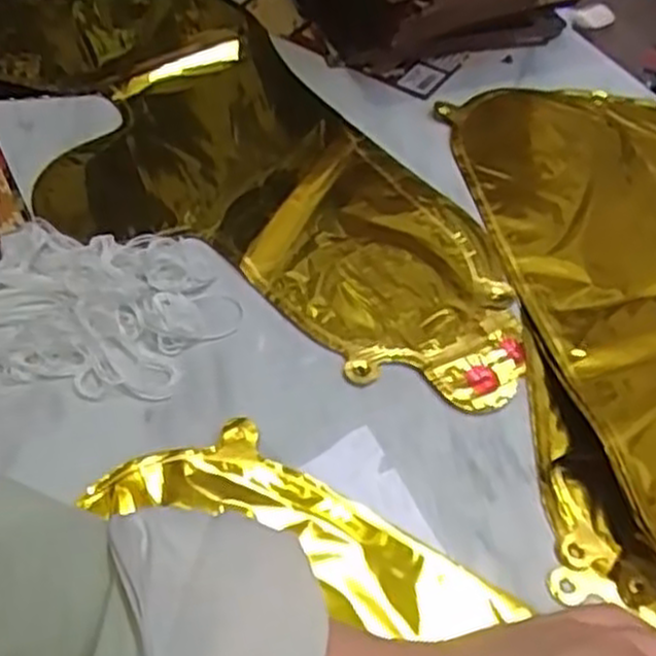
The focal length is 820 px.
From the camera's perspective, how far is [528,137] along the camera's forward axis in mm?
516

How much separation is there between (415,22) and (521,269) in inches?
6.51

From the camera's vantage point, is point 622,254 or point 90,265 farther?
point 622,254

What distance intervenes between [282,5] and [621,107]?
0.831 ft

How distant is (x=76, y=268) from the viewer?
0.41 m

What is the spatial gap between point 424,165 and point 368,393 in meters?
0.17

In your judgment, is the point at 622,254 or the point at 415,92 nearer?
the point at 622,254

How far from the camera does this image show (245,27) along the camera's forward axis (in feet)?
1.85

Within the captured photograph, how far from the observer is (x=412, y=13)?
49.4cm

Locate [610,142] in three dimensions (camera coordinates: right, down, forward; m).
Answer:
(0.178, -0.118, 0.530)

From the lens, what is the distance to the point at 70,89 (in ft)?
1.67

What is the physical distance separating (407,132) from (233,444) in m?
0.26

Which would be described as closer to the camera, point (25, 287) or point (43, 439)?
point (43, 439)

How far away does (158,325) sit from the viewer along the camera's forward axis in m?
0.39

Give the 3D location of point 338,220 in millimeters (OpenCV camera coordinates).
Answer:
(5, -61, 464)

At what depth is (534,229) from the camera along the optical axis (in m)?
0.47

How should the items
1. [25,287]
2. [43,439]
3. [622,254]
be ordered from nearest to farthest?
[43,439]
[25,287]
[622,254]

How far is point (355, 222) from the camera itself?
1.511 ft

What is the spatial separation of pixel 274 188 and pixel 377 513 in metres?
0.20

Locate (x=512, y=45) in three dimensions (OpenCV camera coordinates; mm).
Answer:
(131, -202, 587)

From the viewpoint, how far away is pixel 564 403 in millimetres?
400

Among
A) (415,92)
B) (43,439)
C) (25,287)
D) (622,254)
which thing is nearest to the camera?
(43,439)

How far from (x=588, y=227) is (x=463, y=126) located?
0.341 feet
